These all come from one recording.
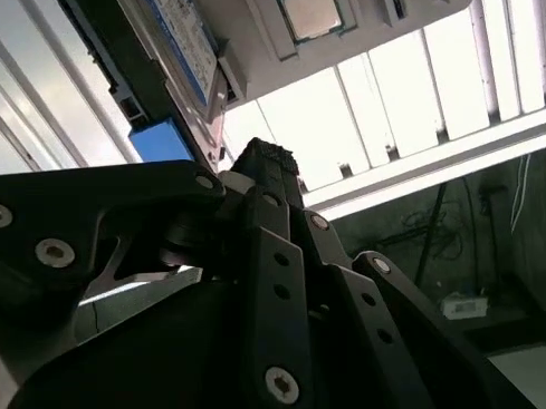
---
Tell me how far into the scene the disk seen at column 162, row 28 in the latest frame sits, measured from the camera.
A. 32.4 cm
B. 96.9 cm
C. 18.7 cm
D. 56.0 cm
C.
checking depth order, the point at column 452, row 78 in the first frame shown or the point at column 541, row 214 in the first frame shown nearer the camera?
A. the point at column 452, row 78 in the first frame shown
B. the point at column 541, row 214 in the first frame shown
A.
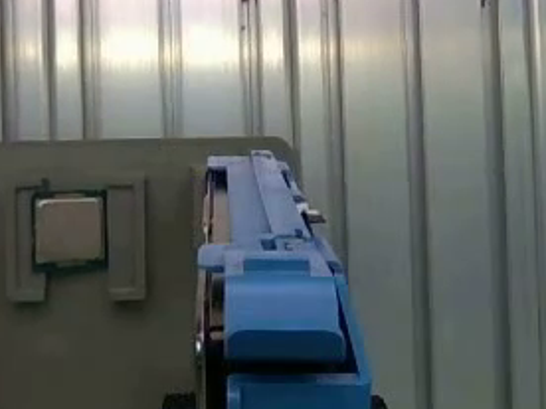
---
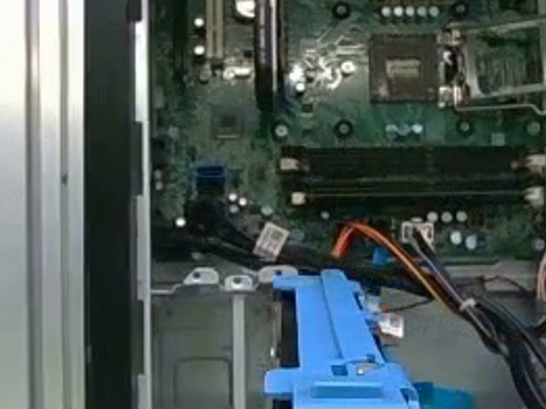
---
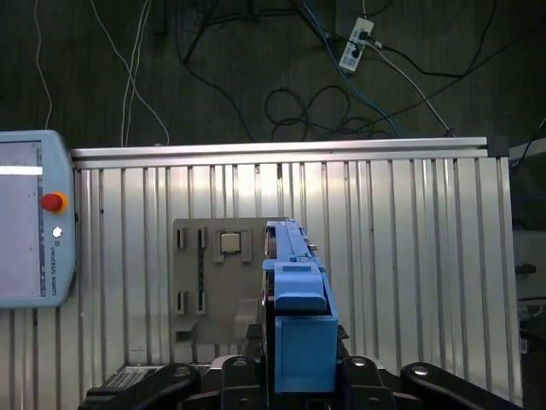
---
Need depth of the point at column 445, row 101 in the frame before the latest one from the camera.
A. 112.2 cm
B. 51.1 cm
B.
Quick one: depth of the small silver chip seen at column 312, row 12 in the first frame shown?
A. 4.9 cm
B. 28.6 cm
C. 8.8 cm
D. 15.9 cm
B.
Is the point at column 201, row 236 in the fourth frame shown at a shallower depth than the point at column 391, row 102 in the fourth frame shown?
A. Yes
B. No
A.
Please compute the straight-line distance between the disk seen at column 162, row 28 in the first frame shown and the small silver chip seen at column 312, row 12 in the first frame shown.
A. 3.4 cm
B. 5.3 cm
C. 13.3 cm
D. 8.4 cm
C.
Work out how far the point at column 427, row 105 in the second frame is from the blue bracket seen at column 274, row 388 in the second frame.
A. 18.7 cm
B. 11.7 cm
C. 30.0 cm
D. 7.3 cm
C.
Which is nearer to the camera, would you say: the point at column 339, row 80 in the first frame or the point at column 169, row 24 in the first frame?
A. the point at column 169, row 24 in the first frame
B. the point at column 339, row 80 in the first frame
A.
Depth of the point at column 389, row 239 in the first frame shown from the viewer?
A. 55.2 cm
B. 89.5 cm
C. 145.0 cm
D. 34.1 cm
C.
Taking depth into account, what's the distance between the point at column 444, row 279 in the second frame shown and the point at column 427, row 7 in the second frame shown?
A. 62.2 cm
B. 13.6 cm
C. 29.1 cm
B.
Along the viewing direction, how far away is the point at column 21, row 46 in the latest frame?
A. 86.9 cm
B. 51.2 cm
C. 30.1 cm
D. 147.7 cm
D.
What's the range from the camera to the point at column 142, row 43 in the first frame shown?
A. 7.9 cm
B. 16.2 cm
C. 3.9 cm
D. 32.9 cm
B.
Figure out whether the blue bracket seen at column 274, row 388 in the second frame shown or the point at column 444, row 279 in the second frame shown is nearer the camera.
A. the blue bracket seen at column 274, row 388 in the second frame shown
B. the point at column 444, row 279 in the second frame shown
A.
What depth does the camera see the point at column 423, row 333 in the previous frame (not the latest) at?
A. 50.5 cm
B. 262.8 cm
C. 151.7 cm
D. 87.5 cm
A.
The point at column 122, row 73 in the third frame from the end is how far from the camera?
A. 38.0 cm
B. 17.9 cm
A.
